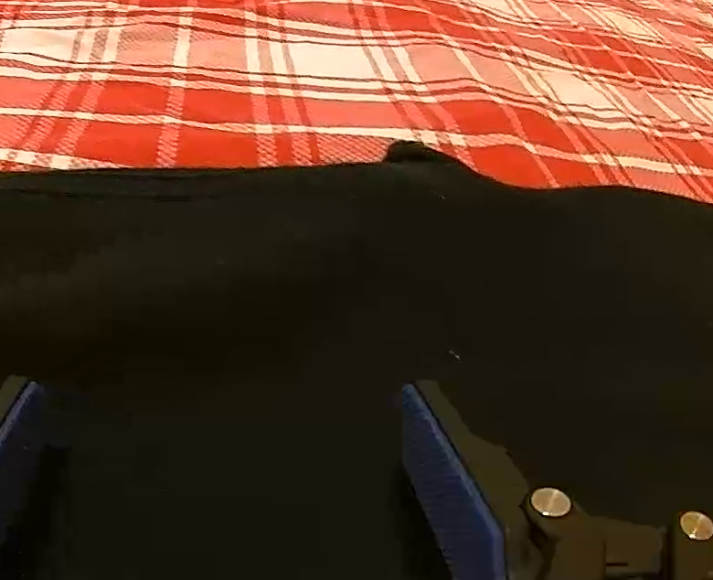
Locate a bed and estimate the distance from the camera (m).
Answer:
[211,16], 0.311 m

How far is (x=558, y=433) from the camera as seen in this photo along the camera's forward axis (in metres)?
0.137

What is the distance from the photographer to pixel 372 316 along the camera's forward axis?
0.144 m

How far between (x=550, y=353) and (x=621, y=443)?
1.31 inches

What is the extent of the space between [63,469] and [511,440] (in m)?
0.102

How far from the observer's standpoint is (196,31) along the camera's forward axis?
0.292 meters

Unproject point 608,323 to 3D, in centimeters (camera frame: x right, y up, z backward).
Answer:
(7.9, -1.2, -16.2)

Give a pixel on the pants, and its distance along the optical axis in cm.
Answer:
(211, 299), 13.1 cm

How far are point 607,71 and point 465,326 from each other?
315mm

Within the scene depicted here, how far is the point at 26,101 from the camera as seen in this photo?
20.8 cm

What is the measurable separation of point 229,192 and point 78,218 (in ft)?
0.144

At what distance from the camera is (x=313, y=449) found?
119mm

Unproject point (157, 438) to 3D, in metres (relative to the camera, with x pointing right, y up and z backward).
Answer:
(-0.041, -0.032, -0.111)

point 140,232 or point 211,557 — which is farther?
point 140,232

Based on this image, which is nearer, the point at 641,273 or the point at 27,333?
the point at 27,333

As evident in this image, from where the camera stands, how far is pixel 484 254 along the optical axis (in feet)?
0.542

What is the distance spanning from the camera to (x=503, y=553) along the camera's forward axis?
0.071 m

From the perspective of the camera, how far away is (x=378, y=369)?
0.137 metres

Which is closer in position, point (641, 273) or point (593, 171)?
point (641, 273)
